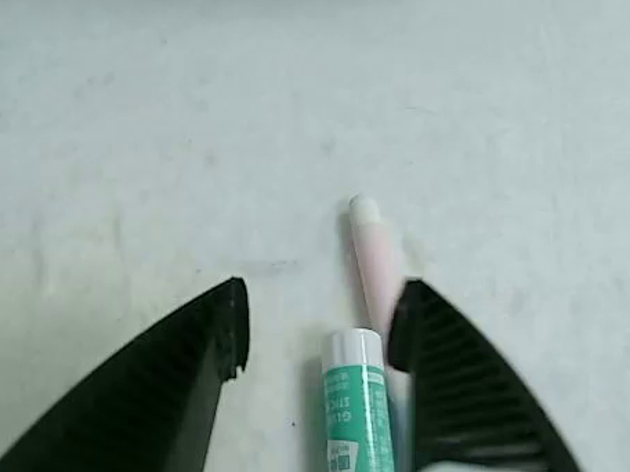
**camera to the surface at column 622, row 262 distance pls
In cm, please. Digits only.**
32.0

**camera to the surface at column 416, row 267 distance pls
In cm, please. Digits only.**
30.5

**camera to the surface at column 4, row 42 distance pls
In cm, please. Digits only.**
36.2

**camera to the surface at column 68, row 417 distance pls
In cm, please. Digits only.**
9.2

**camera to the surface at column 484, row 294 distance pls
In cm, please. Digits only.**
30.0

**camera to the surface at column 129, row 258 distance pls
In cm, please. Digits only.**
29.0

